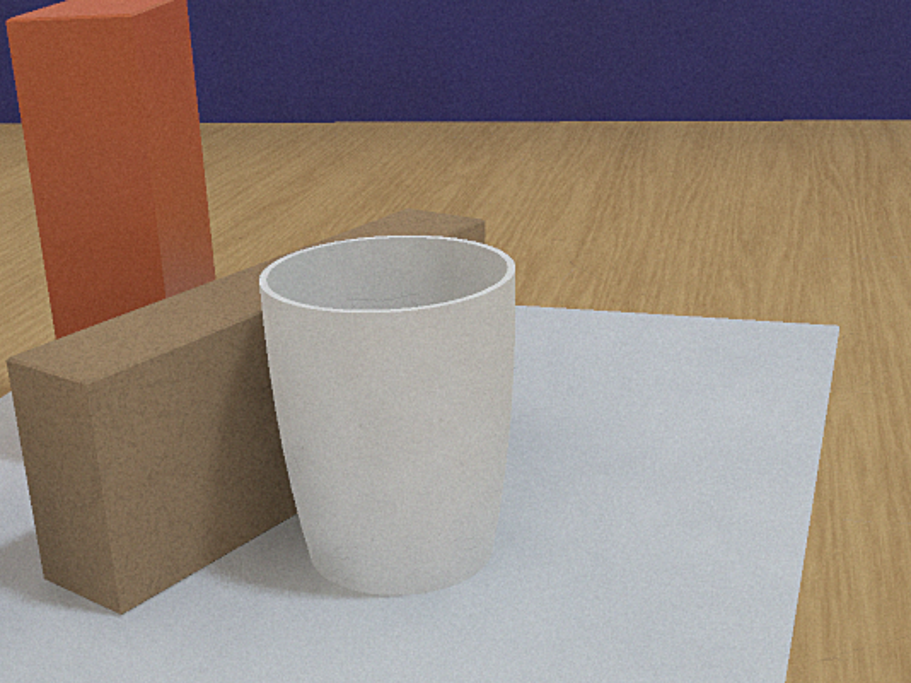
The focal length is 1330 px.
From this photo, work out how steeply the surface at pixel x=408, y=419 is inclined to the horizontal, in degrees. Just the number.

87

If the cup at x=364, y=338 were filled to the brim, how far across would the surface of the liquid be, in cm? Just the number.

6.5

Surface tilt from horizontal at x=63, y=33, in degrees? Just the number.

90

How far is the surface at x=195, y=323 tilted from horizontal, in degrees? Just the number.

0

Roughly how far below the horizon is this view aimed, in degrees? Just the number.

20

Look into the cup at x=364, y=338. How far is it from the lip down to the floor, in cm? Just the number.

7.9

